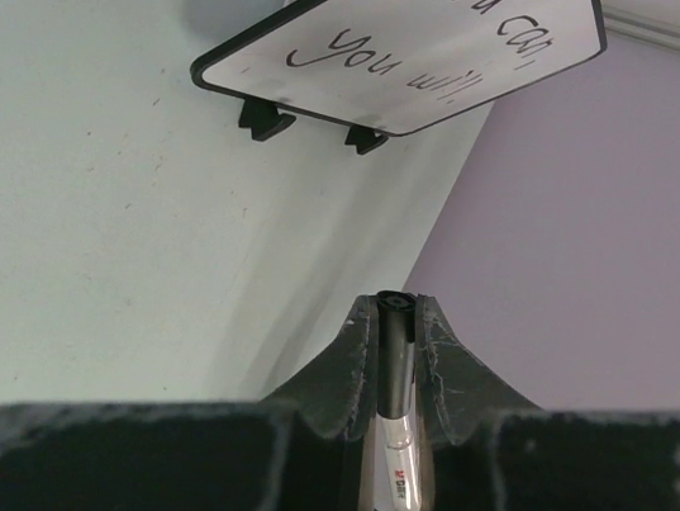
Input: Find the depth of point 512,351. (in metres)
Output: around 0.802 metres
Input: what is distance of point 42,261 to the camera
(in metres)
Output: around 0.304 metres
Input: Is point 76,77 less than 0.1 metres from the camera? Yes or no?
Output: no
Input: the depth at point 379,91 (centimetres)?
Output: around 39.2 centimetres
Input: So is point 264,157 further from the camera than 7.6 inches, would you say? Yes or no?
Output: yes
